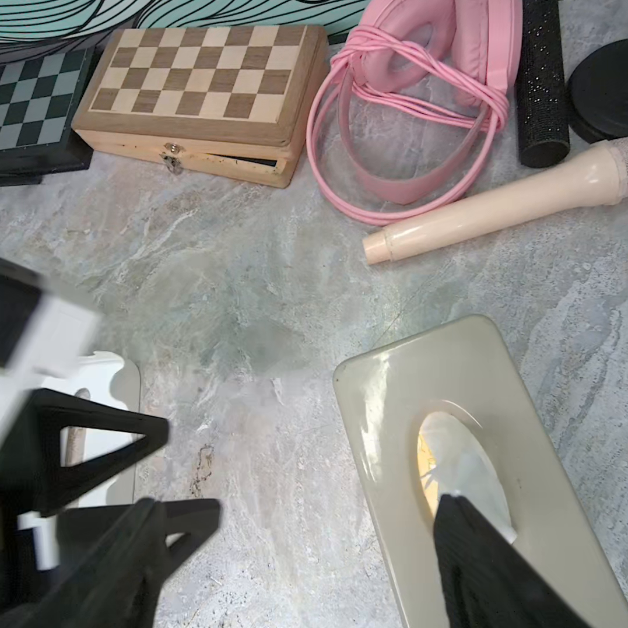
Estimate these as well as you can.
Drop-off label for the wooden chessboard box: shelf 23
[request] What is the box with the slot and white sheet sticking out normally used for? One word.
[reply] Tissues
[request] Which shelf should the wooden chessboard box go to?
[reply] The wooden chessboard box should go to shelf 23.
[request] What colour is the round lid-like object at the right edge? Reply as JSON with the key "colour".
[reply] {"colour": "black"}
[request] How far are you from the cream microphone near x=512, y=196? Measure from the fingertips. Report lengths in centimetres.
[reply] 32.5 cm from the fingertips.
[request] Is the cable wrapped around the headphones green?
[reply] No, the cable around the headphones is pink.
